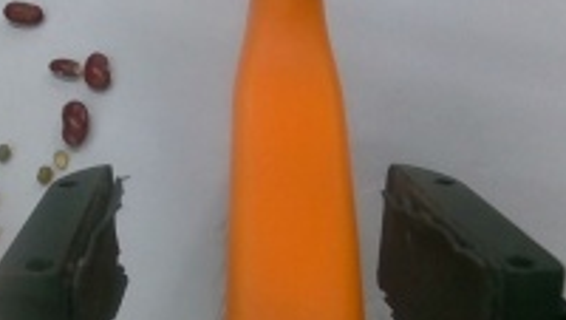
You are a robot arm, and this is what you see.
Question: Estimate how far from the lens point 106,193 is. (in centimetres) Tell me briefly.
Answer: Point 106,193 lies at roughly 9.0 cm from the camera.

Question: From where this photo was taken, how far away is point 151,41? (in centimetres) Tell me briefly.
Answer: From the lens, point 151,41 is about 21.1 cm away.

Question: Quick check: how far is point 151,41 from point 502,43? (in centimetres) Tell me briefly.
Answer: A straight line from point 151,41 to point 502,43 would be 11.6 cm long.

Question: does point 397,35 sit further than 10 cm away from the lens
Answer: yes

